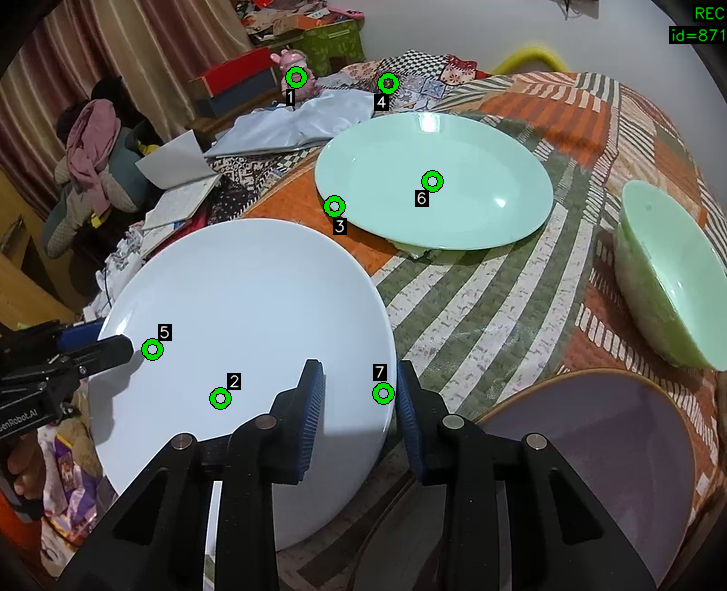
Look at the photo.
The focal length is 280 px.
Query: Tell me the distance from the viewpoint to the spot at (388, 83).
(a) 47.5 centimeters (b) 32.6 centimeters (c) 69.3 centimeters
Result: c
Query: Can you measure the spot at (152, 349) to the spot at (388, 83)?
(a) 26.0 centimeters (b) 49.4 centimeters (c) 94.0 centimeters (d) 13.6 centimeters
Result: c
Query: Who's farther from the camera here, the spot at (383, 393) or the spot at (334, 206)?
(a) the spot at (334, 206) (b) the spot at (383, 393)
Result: a
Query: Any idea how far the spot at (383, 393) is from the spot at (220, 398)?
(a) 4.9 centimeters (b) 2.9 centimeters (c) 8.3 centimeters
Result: c
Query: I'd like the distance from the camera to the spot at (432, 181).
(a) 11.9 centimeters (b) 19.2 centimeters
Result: b
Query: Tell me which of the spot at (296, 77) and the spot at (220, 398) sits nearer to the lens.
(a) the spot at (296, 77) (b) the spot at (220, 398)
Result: b
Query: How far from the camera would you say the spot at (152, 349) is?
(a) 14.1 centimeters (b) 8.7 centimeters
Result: a
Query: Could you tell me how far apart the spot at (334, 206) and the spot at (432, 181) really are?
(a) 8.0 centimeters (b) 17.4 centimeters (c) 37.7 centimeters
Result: a
